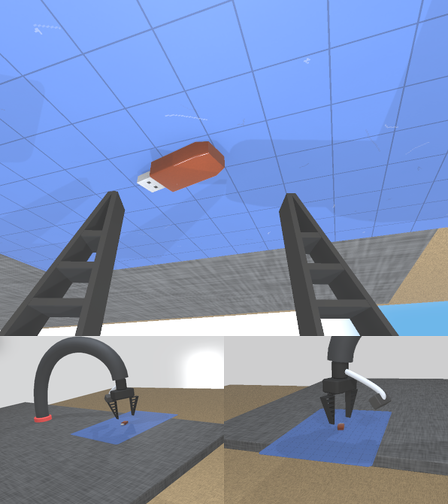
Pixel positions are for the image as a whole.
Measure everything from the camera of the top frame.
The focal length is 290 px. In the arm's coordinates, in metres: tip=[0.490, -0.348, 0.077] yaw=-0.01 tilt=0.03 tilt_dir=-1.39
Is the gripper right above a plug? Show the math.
Plug: at (183, 168)
Going straight down, the gripper lands at: (202, 168)
Gap right in the picture ≈ -0.009 m
Gap up in the picture ≈ 0.001 m
Picture right, in the arm's axes = (cos(yaw), sin(yaw)) = (cos(-0.01), sin(-0.01)) = (1.000, -0.010)
Picture up, in the arm's axes = (-sin(yaw), cos(yaw)) = (0.010, 1.000)
Move = gap right × picture right + gap up × picture up = -0.009 × (1.000, -0.010) + 0.001 × (0.010, 1.000) = (-0.009, 0.001) m
Goal = tip + move = (0.490, -0.348) + (-0.009, 0.001) = (0.481, -0.347) m
Distance to move = √((-0.009)² + 0.001²) = 0.009 m
Lined up (within 0.02 m)? 0.009 < 0.02, so yes
